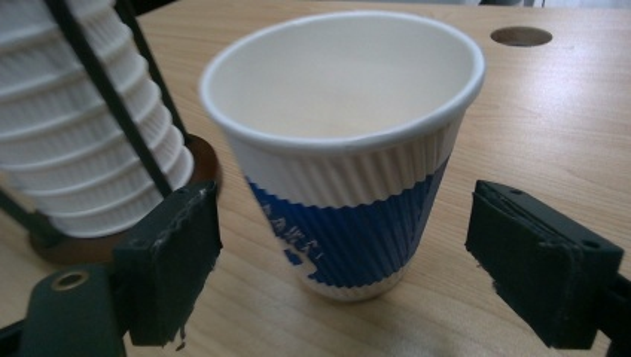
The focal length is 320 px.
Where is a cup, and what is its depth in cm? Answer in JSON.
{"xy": [338, 94], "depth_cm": 13.0}
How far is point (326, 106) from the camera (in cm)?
13.1
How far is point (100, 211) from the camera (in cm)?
15.0
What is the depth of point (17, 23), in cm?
10.4
